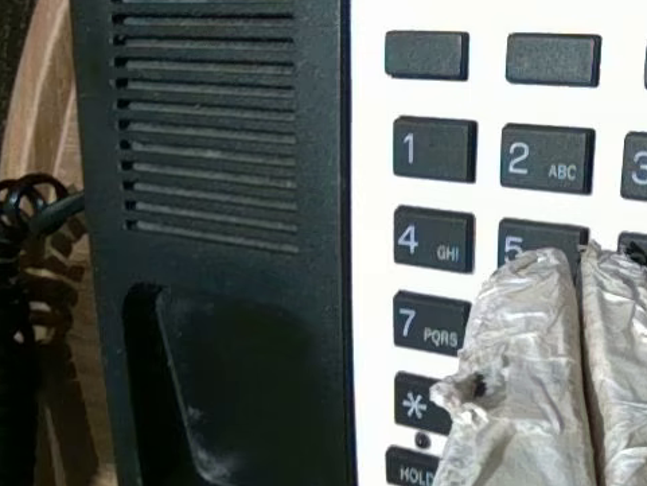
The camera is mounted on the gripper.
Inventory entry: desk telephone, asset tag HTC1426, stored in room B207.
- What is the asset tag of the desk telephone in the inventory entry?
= The desk telephone's asset tag is HTC1426.
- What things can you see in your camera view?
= I can see a desk phone with a black handset and dark buttons, a coiled black cord, a wood-grain surface, and my gripper's fingers wrapped in a wrinkled, pale covering.
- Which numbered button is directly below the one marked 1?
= The 4 button
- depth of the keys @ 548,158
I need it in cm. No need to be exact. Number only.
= 13
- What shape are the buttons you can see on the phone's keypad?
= The keypad buttons are rectangular.
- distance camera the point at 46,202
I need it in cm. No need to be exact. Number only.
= 26
